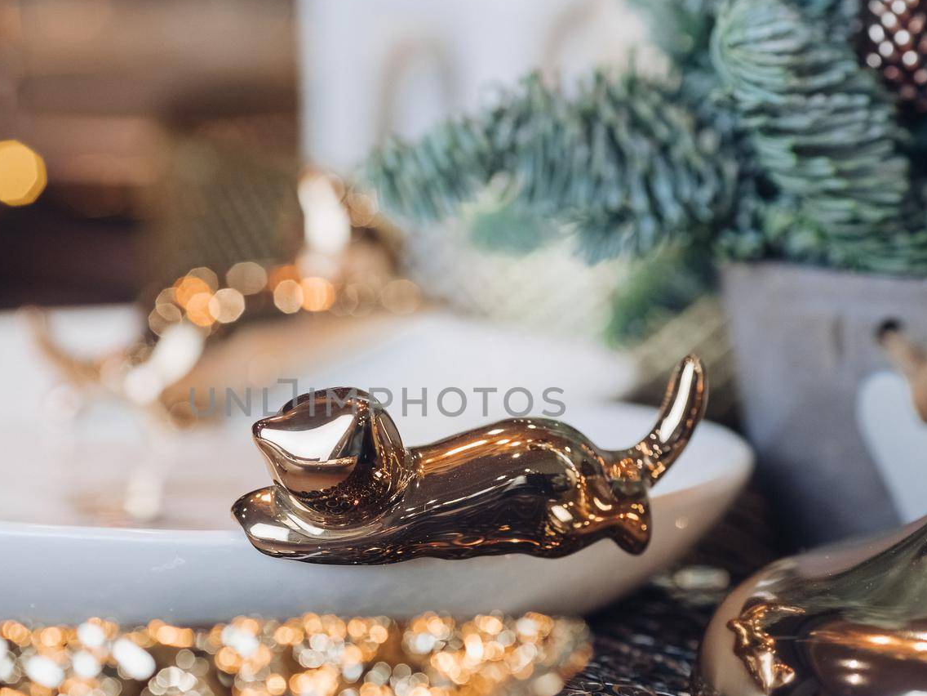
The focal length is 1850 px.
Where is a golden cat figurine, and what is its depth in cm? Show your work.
Pixel: (453, 481)
Opposite edges: (234, 505), (676, 458)
Span in pixels = √((676 − 234)² + (505 − 458)²) = 444 px
True span ≈ 9.9 cm
Distance = focal length × true span ÷ span in pixels = 1850 × 9.9 ÷ 444 = 41.2 cm
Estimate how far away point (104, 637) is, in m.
0.42
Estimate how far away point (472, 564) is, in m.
0.42
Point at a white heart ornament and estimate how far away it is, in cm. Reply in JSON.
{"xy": [922, 442], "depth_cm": 49.3}
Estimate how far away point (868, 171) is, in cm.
46.9
